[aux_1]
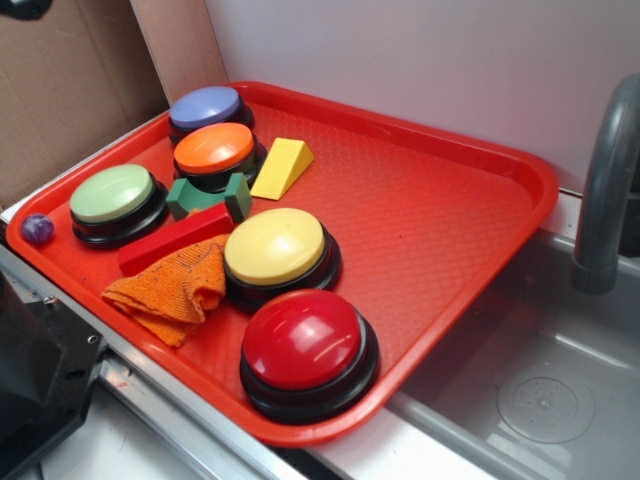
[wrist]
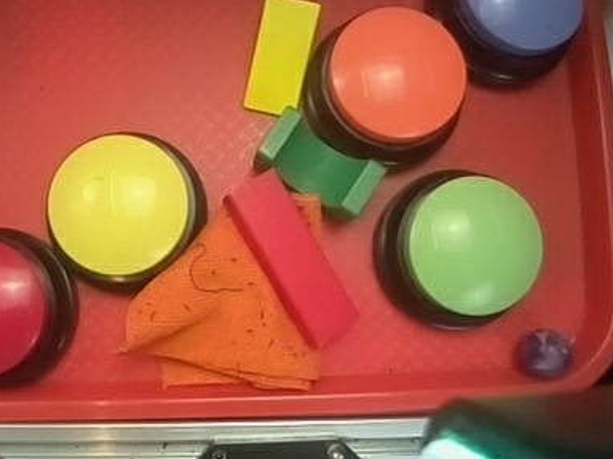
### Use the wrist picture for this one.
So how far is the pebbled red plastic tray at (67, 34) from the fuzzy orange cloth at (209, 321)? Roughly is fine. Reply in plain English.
Straight-line distance, the pebbled red plastic tray at (67, 34) to the fuzzy orange cloth at (209, 321): 18 centimetres.

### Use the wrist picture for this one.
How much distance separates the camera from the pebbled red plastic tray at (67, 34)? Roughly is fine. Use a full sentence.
The pebbled red plastic tray at (67, 34) lies at roughly 29 centimetres from the camera.

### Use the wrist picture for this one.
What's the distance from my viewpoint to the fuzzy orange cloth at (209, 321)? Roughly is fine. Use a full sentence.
The distance between the lens and the fuzzy orange cloth at (209, 321) is 27 centimetres.

